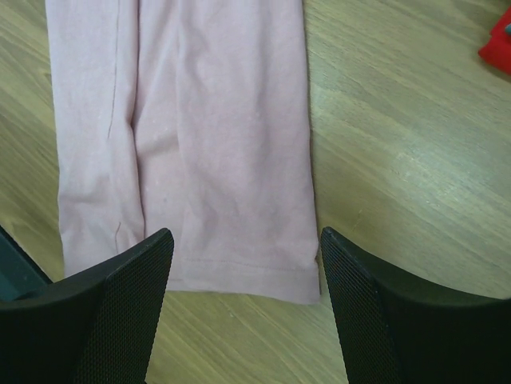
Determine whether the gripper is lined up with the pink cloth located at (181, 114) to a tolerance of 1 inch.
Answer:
no
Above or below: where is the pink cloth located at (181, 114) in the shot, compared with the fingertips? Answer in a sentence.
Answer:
The pink cloth located at (181, 114) appears above the fingertips in the shot.
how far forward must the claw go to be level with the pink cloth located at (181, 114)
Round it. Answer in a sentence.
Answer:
In the gripper's forward direction, the gap from the tips to the pink cloth located at (181, 114) measures 14 centimetres.
